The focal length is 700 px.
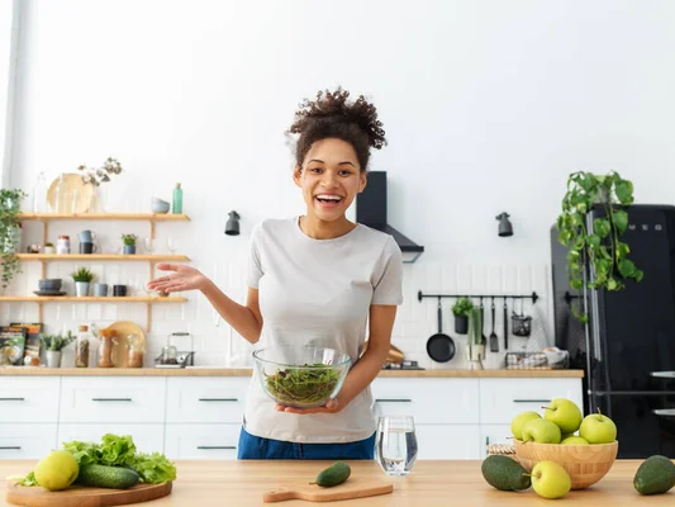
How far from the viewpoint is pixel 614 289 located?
3652 mm

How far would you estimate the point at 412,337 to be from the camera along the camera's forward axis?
435 cm

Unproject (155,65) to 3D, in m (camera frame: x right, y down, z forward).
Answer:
(-1.22, -1.25, 4.65)

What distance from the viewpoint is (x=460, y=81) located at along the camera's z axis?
4.64 meters

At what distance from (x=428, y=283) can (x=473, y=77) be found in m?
1.42

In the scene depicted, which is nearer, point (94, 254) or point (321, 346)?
point (321, 346)

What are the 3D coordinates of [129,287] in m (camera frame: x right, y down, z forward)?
(-1.30, 0.21, 4.38)

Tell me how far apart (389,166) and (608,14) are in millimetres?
1853

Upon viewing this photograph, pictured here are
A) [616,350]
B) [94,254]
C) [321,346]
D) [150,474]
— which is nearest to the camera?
[150,474]

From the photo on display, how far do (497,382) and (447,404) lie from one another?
289 mm

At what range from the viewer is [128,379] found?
3648 millimetres

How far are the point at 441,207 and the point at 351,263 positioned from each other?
2741mm

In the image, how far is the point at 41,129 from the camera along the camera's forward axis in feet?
14.9

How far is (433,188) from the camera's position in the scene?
14.8 feet

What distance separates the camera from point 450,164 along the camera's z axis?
4.54 meters

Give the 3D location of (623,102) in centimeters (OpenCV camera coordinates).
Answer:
(191, -101, 464)

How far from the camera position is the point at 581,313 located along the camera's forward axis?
12.9 ft

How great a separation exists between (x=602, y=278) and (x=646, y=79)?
1.79 m

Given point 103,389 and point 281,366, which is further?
point 103,389

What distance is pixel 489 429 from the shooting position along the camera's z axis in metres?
3.61

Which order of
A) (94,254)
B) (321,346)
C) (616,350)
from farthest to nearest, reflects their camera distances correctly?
(94,254)
(616,350)
(321,346)

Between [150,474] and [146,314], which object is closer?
[150,474]

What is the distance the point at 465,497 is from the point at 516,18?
4155mm
